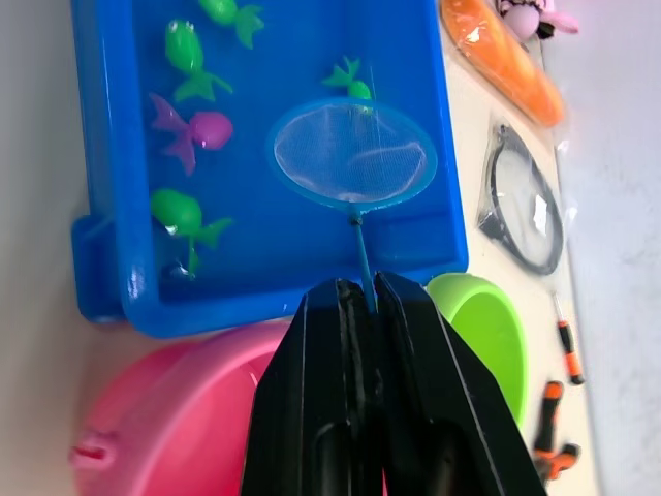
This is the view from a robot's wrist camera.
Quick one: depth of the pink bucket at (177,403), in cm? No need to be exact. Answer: 14 cm.
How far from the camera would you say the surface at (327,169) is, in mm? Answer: 186 mm.
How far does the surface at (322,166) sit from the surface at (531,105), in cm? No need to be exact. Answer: 45 cm.
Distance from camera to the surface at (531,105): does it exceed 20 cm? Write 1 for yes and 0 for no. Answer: 1
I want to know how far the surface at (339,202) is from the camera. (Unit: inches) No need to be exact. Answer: 7 in.
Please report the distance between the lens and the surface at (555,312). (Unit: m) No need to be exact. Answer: 0.53 m.
